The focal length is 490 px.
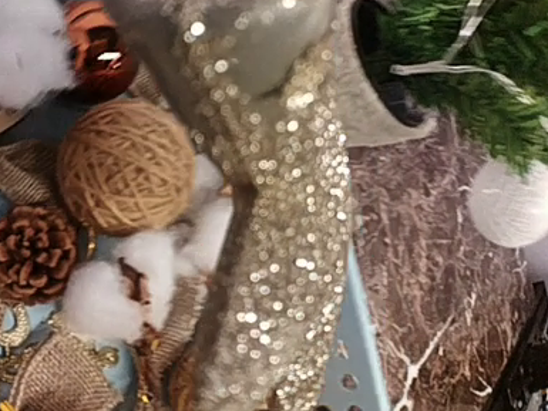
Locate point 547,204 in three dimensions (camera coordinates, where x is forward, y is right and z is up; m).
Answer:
(0.225, 0.141, -0.001)

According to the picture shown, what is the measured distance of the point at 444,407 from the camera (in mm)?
395

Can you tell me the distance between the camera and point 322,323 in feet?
0.27

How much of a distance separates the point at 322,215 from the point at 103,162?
0.11 meters

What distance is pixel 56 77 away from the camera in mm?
147

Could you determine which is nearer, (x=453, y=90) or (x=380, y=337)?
(x=453, y=90)

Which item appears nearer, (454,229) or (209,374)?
(209,374)

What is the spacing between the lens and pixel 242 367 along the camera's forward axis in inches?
3.02

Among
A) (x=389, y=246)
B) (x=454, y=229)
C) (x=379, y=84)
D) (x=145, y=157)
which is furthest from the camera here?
(x=454, y=229)

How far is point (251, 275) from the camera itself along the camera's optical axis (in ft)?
0.25

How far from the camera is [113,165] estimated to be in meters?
0.17

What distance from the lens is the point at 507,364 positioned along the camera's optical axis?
52.8 centimetres

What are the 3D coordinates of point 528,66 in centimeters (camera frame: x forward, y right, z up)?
(22.0, 13.1, 7.0)

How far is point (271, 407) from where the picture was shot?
79 millimetres

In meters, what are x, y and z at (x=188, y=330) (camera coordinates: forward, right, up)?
(0.193, -0.035, -0.051)

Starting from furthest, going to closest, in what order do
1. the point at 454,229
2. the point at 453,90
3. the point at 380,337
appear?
the point at 454,229
the point at 380,337
the point at 453,90

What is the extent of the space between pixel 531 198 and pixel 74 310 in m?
0.21

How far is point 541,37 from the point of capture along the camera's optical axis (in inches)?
8.11

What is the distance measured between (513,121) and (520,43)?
1.61 inches

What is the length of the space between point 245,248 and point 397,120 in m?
0.25

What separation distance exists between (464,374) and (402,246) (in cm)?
15.8

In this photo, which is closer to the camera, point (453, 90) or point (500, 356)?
point (453, 90)

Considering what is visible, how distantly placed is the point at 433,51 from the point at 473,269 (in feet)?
1.06
